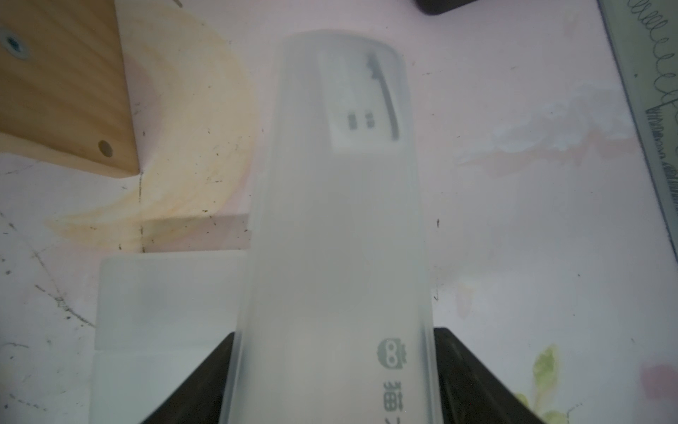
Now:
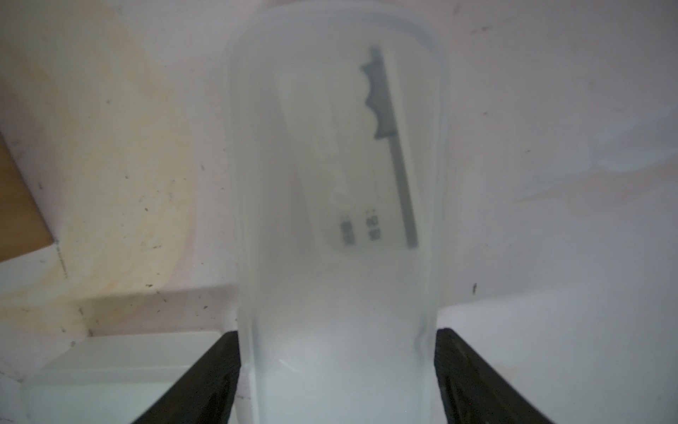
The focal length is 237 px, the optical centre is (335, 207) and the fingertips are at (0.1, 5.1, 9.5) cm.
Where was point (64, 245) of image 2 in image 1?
[146, 176]
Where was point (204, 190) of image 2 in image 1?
[261, 144]
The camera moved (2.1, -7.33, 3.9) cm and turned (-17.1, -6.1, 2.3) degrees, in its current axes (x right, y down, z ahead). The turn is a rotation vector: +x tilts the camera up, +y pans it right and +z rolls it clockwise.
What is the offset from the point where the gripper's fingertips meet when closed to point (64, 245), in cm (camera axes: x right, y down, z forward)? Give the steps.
Same point in image 1: (146, 176)
Lens distortion: small
Corrected for the turn = (146, 176) rotated by (17.1, 6.1, -2.3) degrees = (169, 112)
Parallax in y = 112 − 245 = -133 px
Pixels from centre = 112 − 207 = -95 px
Depth = (focal length × move down − pixels from centre × move ahead) / parallax = (237 × (-7.33) − (-95) × 3.9) / (-133) = (-1737.21 − (-370.5)) / (-133) = -1366.71 / (-133) = 10.3 cm
Right of the camera = (x − centre x) × depth / focal length = (64 − 335) × 10.3 / 237 = -11.8 cm
Down from the camera = (y − centre y) × depth / focal length = (245 − 207) × 10.3 / 237 = 1.7 cm
Offset = (right, down, depth) − fingertips = (-11.8, 1.7, 10.3) − (0.1, 5.1, 9.5) = (-11.9, -3.4, 0.8) cm
Between the fingers? no
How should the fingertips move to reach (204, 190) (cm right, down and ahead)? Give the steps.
Same point in image 1: (261, 144)
Lens distortion: small
Corrected for the turn = (261, 144) rotated by (17.1, 6.1, -2.3) degrees = (276, 65)
Parallax in y = 65 − 190 = -125 px
Pixels from centre = 65 − 207 = -142 px
Depth = (focal length × move down − pixels from centre × move ahead) / parallax = (237 × (-7.33) − (-142) × 3.9) / (-125) = (-1737.21 − (-553.8)) / (-125) = -1183.41 / (-125) = 9.5 cm
Right of the camera = (x − centre x) × depth / focal length = (204 − 335) × 9.5 / 237 = -5.3 cm
Down from the camera = (y − centre y) × depth / focal length = (190 − 207) × 9.5 / 237 = -0.7 cm
Offset = (right, down, depth) − fingertips = (-5.3, -0.7, 9.5) − (0.1, 5.1, 9.5) = (-5.4, -5.8, 0.0) cm
Between the fingers? no
